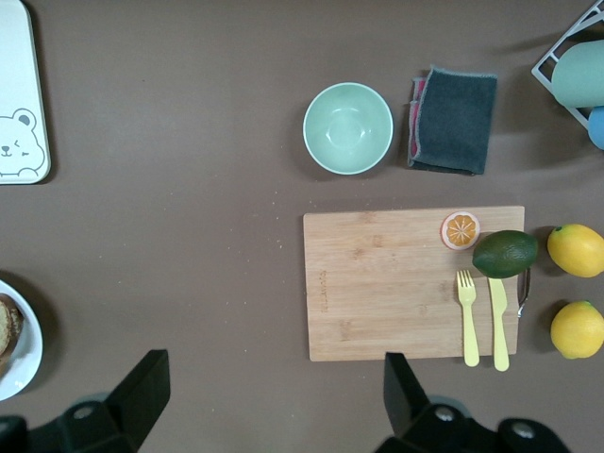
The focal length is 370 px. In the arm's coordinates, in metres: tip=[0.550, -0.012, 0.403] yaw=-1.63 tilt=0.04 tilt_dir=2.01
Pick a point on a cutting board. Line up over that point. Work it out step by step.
Cutting board: pixel (377, 284)
Spot straight below the gripper: (304, 232)
Gap right in the image ≈ 0.113 m
Gap up in the image ≈ -0.081 m
Image right, in the arm's axes = (cos(yaw), sin(yaw)) = (cos(-1.63), sin(-1.63)) = (-0.059, -0.998)
Image up, in the arm's axes = (-sin(yaw), cos(yaw)) = (0.998, -0.059)
Move = gap right * image right + gap up * image up = 0.113 * (-0.059, -0.998) + (-0.081) * (0.998, -0.059) = (-0.088, -0.108) m
New position = tip + move = (0.550, -0.012) + (-0.088, -0.108) = (0.462, -0.120) m
Length of the move = sqrt((-0.088)^2 + (-0.108)^2) = 0.139 m
Lined up to begin with (within 0.02 m)? 0.139 >= 0.02, so no
